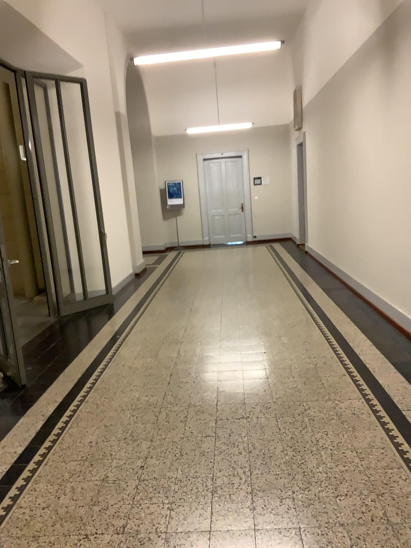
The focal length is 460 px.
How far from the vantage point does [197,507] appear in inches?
88.1

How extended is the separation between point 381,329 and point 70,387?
2.96 m

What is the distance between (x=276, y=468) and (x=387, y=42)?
13.1 feet

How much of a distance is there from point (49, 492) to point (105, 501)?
336 millimetres

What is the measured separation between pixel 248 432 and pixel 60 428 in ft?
4.17

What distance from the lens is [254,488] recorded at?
2.34m

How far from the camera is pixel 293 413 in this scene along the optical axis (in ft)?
10.1

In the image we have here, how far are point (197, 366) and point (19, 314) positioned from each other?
1.56m

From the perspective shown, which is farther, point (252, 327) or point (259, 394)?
point (252, 327)

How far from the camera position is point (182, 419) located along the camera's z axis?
3.08 metres

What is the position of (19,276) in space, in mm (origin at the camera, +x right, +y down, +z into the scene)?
(-1561, 69, 3857)

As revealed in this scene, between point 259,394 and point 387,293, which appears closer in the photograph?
point 259,394

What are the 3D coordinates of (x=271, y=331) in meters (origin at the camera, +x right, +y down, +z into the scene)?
(0.70, 0.66, 4.75)

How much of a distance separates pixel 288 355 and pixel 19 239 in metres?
2.55

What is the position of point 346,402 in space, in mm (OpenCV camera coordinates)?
(979, 925, 3150)

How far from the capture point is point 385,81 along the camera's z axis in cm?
450

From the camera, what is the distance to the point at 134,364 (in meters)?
4.14

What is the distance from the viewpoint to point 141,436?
9.52 ft

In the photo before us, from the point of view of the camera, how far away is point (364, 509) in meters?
2.13

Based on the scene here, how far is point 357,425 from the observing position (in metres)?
2.84
